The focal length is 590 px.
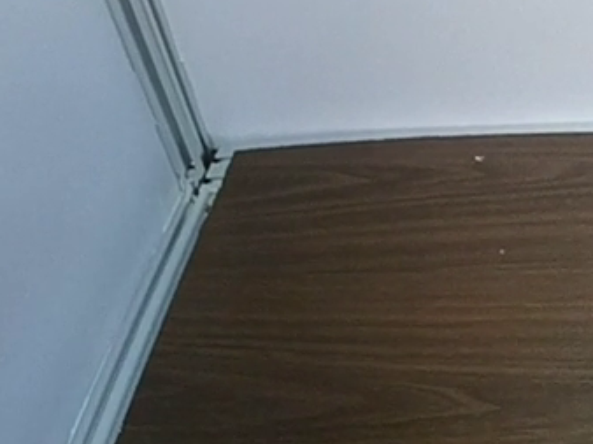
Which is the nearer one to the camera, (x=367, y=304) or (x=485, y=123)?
(x=367, y=304)

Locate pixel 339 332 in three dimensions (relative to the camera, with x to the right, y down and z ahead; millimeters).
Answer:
(24, 62, 330)

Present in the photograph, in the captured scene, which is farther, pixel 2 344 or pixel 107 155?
pixel 107 155

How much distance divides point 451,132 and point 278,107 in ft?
0.493

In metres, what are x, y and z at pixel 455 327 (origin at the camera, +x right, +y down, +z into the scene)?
(0.088, 0.057, 0.314)

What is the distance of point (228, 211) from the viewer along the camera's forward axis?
1.435ft

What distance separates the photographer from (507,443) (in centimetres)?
25.4

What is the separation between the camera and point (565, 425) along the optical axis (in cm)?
25.3

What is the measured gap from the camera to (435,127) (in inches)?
18.73

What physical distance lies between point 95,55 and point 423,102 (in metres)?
0.260

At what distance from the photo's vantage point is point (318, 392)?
0.301 metres

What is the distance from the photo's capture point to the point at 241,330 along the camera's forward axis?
34.6 cm

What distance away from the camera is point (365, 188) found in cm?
42.2

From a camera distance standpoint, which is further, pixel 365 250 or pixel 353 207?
pixel 353 207

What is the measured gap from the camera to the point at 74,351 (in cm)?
34.8

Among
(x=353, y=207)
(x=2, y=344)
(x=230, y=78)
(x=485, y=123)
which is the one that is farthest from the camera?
(x=230, y=78)

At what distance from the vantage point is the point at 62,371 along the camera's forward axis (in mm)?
333

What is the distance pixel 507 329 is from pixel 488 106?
0.723 ft

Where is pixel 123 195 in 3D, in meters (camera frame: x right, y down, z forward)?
(-0.130, -0.021, 0.430)

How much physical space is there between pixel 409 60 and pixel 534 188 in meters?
0.144

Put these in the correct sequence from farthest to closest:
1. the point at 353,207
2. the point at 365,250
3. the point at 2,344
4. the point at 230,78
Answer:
1. the point at 230,78
2. the point at 353,207
3. the point at 365,250
4. the point at 2,344

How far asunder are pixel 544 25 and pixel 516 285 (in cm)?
21.1

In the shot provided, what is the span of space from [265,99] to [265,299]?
20.9 cm
